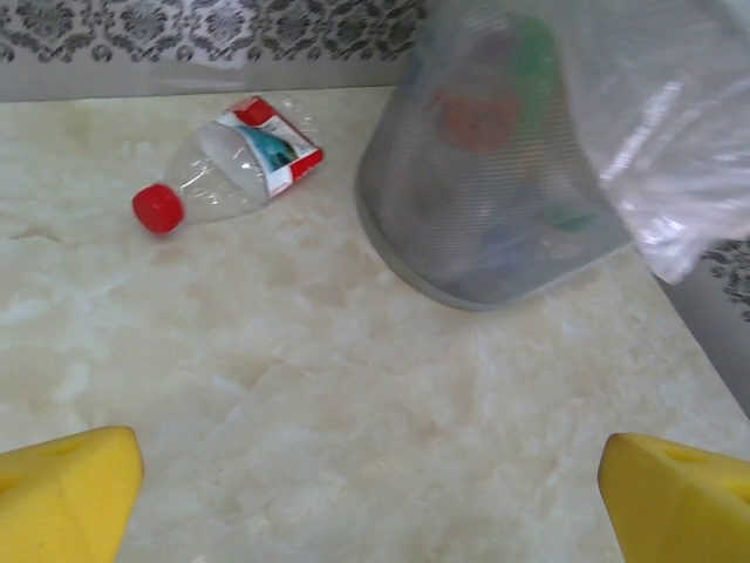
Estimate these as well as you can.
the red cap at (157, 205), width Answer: I'd put it at 0.033 m.
